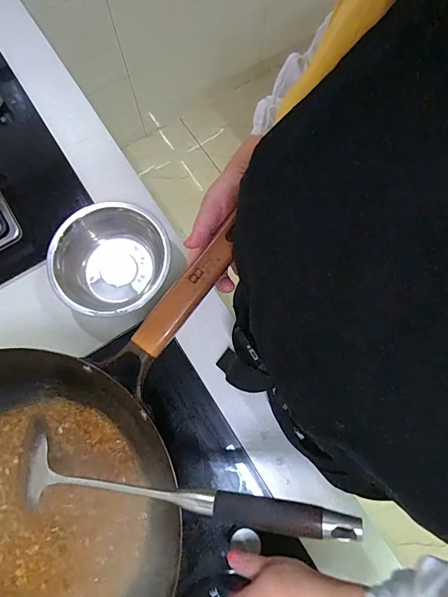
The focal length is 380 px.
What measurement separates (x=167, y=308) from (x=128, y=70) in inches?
49.92

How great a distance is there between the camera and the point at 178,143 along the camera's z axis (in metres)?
1.67

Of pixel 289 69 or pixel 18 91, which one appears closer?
pixel 289 69

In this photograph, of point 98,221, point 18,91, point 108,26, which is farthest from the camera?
point 108,26

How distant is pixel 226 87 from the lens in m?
1.68

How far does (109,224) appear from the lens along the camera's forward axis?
57.6cm

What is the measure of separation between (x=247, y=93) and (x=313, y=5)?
505 mm

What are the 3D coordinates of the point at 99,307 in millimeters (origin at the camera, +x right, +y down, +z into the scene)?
(-176, 12, 531)

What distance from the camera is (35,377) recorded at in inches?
16.65

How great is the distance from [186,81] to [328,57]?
4.930 feet

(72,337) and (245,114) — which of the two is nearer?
(72,337)

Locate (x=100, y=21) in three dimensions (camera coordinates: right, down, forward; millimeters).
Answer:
(-406, -906, 1231)

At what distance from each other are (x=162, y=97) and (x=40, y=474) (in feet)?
4.86

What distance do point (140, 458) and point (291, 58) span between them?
0.46 meters

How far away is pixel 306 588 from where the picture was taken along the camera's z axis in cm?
33.9

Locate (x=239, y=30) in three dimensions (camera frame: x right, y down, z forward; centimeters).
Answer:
(6.5, -110.5, 155.1)

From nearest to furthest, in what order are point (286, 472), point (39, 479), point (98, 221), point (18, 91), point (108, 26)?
1. point (39, 479)
2. point (286, 472)
3. point (98, 221)
4. point (18, 91)
5. point (108, 26)

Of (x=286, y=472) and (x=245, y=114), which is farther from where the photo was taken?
(x=245, y=114)

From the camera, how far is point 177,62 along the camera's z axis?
4.633ft

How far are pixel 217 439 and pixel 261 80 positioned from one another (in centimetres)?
174.6

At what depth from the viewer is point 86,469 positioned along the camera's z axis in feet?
1.38

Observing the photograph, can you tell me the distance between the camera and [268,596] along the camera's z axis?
34.9cm

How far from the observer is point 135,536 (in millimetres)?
398
